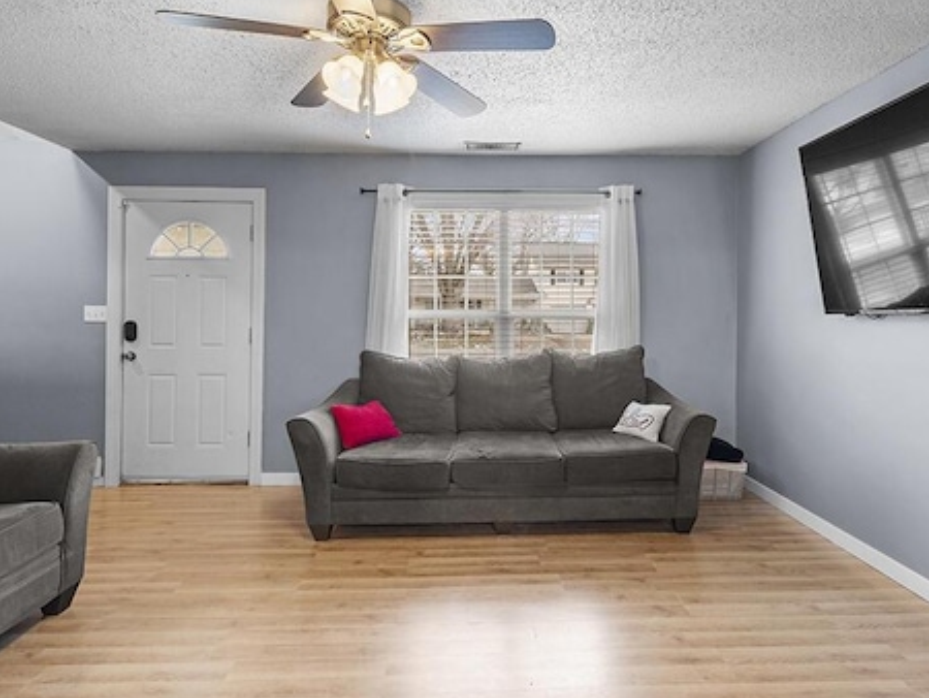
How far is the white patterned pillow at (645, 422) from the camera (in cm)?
406.2
